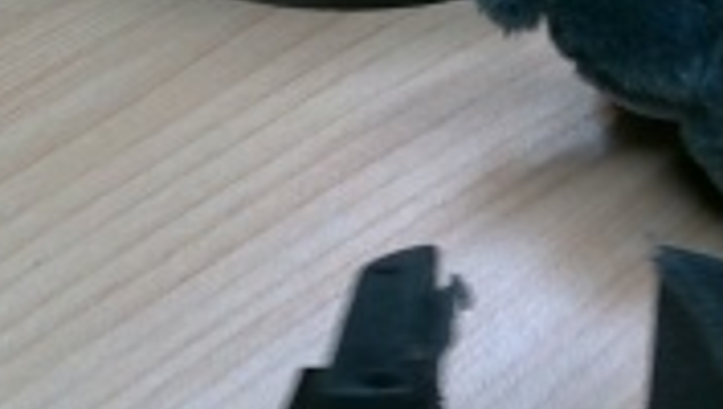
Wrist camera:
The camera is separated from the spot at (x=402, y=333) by 8.4 centimeters.
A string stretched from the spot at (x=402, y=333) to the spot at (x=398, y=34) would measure 11.6 centimeters.
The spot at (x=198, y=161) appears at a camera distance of 17.4 centimeters.
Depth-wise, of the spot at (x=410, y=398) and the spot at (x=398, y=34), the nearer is the spot at (x=410, y=398).
